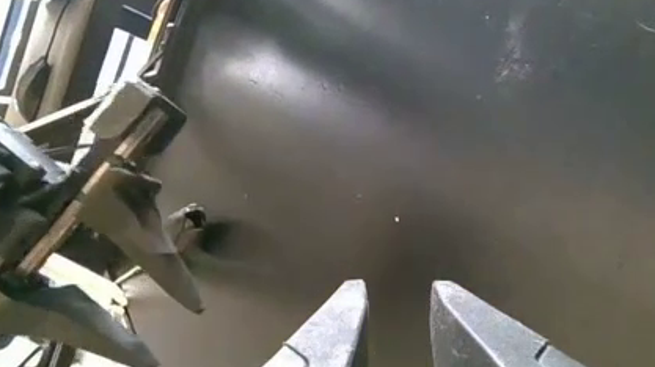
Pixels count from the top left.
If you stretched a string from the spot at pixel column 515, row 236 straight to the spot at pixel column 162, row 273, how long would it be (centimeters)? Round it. 17 cm.
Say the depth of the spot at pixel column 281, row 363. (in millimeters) 69 mm.
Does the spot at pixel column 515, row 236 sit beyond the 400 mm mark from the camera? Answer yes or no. No.
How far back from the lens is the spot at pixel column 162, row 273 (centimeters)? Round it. 26 cm.
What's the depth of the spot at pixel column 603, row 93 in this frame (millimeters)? 205 mm.
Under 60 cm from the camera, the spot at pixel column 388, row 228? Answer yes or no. Yes.
